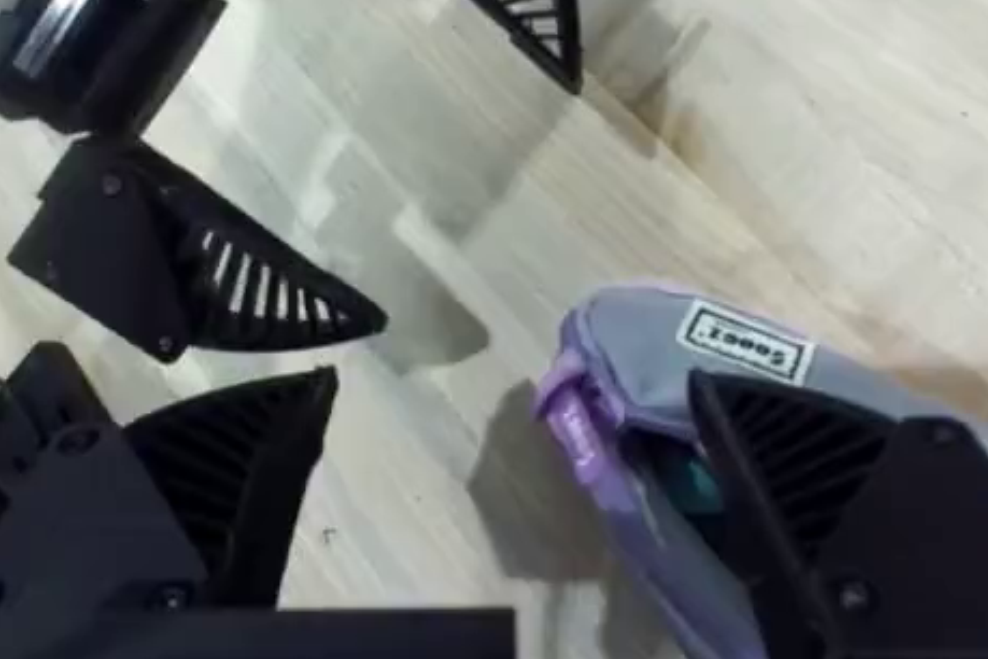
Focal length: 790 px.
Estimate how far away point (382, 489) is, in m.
0.346
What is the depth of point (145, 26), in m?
0.210
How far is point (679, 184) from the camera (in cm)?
30.8
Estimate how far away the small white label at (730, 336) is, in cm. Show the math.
Actual span: about 3.9 cm
Edge pixels: (684, 320), (808, 364)
Span in pixels = sqrt((808 - 684)^2 + (364 - 320)^2) = 132 px
Distance = focal length * actual span / span in pixels = 790 * 3.9 / 132 = 23.3 cm
